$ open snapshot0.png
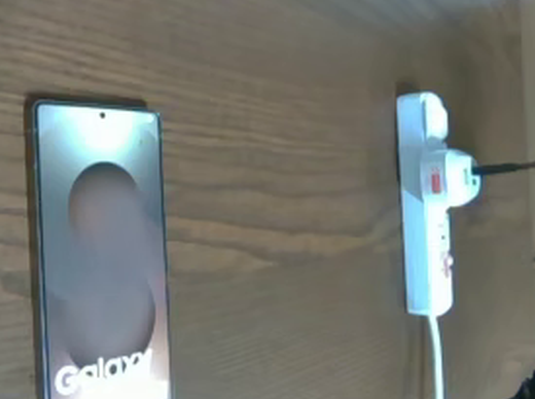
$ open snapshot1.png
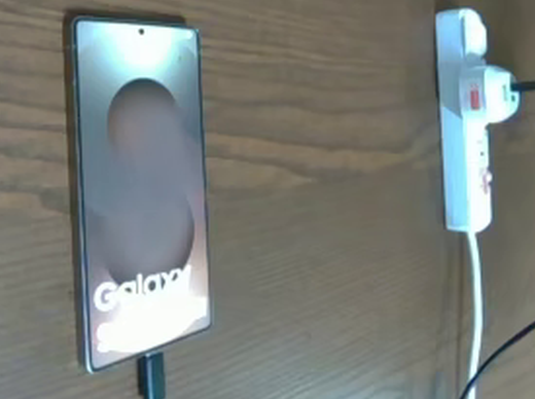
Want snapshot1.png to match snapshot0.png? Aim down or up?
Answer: up
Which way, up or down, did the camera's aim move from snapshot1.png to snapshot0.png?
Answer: up
